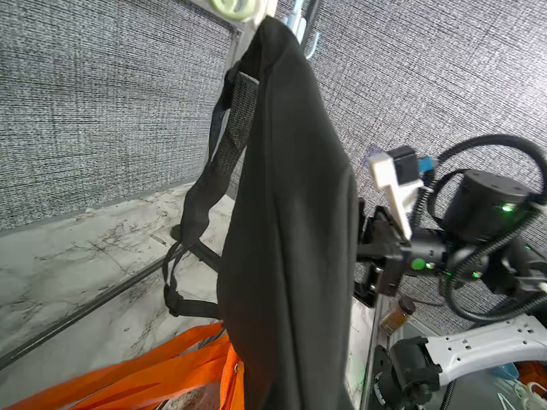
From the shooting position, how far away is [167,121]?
65.4cm

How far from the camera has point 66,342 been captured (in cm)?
37.2

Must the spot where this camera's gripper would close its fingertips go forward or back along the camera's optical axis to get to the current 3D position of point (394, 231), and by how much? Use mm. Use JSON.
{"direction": "forward", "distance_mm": 136}

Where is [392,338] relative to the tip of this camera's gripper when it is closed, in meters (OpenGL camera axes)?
(0.310, -0.286, -0.481)

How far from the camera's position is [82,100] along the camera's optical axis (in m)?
0.489

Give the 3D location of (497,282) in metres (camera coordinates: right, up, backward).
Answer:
(0.263, -0.084, -0.235)

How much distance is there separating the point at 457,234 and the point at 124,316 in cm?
51.2

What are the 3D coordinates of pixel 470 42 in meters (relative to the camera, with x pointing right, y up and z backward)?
(0.423, 0.329, -0.446)

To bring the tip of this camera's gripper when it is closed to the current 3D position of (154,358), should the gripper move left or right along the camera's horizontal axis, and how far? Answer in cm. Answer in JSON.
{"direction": "left", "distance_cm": 18.7}

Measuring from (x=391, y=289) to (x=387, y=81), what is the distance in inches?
20.23

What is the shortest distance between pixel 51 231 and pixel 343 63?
2.374ft

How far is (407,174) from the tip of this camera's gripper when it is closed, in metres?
0.188

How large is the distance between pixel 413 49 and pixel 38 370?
2.778 ft

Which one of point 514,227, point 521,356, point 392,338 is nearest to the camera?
point 514,227

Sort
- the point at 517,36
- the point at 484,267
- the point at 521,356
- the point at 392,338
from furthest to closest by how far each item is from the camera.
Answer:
the point at 392,338 > the point at 517,36 > the point at 521,356 > the point at 484,267

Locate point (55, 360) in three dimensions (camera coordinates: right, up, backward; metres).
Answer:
(-0.295, -0.201, -0.353)

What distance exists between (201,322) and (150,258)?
175 millimetres

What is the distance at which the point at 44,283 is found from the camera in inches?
16.67

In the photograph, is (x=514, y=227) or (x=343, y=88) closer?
(x=514, y=227)

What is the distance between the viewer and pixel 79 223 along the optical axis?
529mm

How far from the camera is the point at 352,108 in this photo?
1.958 feet

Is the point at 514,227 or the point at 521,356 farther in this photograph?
the point at 521,356

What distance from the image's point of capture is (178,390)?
65 mm

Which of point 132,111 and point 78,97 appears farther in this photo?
point 132,111

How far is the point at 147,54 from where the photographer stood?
20.95 inches

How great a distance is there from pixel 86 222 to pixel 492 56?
0.922 metres

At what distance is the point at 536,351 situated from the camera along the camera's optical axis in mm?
303
